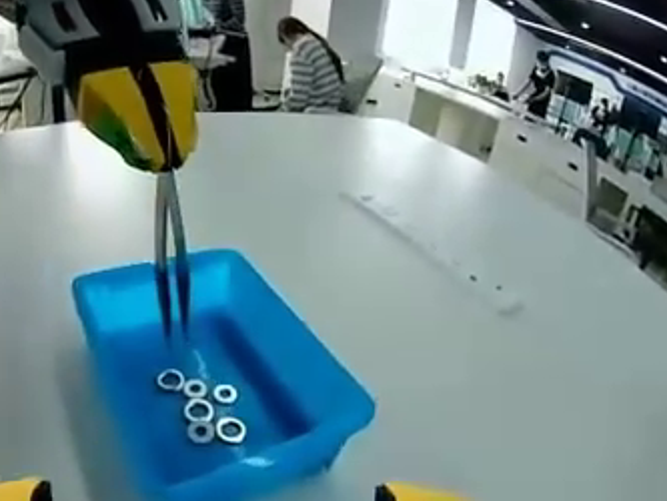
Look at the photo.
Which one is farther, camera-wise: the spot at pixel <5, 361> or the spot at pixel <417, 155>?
The spot at pixel <417, 155>
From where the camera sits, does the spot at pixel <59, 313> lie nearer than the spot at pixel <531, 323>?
Yep
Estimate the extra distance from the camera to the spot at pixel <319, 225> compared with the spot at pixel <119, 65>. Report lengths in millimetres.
351 mm
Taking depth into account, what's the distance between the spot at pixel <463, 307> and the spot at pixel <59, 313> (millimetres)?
371 mm
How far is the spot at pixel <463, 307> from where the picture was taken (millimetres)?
417 mm
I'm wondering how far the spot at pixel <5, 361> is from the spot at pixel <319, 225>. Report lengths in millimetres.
361 mm
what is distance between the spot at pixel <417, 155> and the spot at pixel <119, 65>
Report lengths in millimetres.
847 mm
